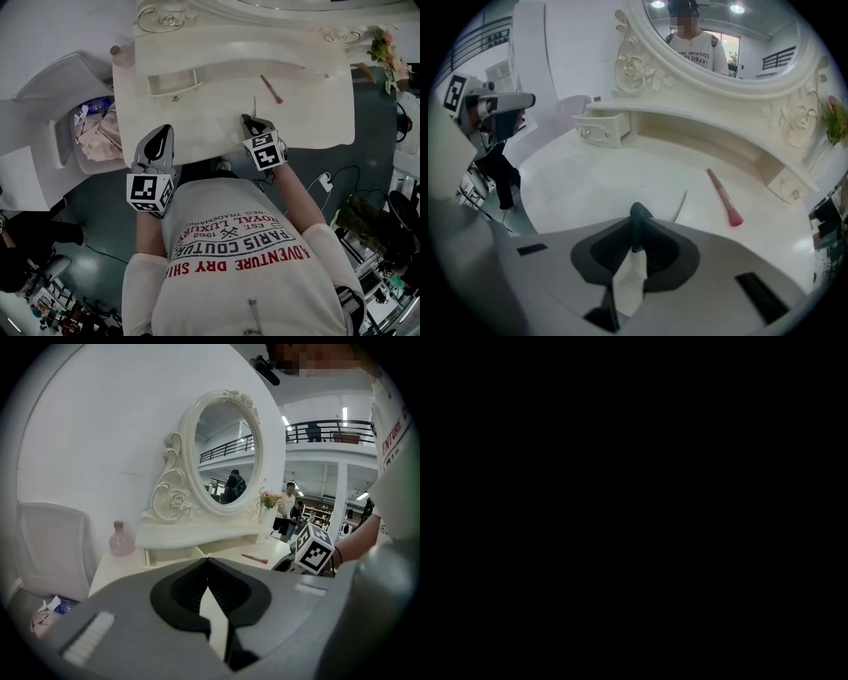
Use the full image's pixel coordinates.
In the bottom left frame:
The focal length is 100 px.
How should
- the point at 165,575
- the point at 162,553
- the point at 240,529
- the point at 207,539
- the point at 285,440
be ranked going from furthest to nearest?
the point at 285,440 → the point at 240,529 → the point at 207,539 → the point at 162,553 → the point at 165,575

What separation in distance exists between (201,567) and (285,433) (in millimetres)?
1496

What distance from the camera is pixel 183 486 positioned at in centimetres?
35.1

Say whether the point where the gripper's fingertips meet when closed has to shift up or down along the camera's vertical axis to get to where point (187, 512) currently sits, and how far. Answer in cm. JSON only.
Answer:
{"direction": "up", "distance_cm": 4.9}

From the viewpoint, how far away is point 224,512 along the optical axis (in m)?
0.473

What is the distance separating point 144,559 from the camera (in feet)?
0.680

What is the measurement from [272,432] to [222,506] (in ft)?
2.579

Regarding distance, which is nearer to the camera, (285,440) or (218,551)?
(218,551)

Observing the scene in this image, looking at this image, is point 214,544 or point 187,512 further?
point 214,544

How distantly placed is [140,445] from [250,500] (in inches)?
23.72

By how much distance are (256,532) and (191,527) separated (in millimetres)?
338

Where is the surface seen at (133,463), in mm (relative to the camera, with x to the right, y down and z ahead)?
(-255, -164, 277)

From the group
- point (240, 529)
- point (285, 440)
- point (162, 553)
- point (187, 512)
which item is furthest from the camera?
point (285, 440)

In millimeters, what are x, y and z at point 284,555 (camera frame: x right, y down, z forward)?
(410, 241, 434)

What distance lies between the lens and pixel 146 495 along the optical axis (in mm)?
322

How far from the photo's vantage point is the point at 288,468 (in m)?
2.735

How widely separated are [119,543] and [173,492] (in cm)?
24.7

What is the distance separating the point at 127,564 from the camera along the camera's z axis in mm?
219

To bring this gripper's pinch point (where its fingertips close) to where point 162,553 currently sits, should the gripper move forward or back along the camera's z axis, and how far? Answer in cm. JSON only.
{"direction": "forward", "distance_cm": 14.6}

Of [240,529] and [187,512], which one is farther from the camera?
[240,529]

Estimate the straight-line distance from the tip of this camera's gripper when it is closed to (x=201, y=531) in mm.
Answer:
250

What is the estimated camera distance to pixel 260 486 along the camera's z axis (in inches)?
23.12

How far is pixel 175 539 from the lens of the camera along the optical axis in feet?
0.860

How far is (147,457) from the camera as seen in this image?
0.294 m

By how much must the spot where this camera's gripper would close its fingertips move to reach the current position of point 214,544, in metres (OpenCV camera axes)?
(0.021, 0.111, 0.353)

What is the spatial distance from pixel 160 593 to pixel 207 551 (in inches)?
14.63

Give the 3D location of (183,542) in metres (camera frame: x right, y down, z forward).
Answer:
(-0.069, 0.087, 0.257)
